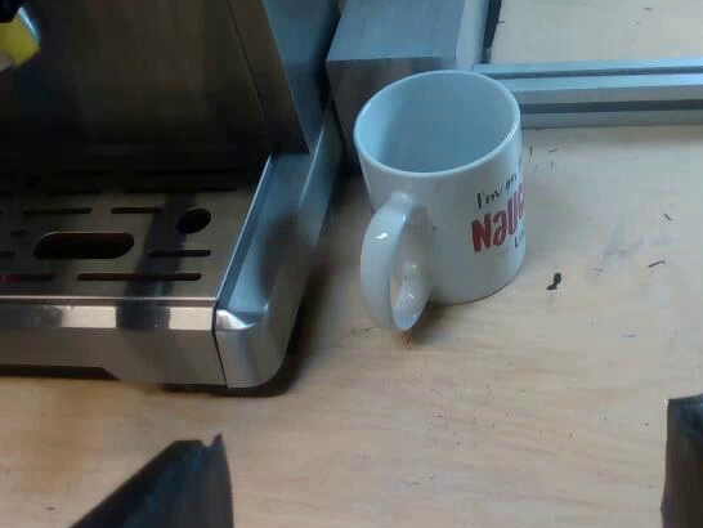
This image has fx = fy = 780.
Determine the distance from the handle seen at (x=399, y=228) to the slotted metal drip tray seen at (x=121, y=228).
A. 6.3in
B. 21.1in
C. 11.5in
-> A
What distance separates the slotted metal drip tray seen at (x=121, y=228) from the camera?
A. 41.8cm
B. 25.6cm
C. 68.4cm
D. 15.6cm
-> A
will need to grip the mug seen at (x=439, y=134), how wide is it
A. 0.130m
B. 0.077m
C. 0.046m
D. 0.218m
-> B
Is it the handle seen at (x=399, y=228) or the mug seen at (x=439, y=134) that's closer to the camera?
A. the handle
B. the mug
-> A
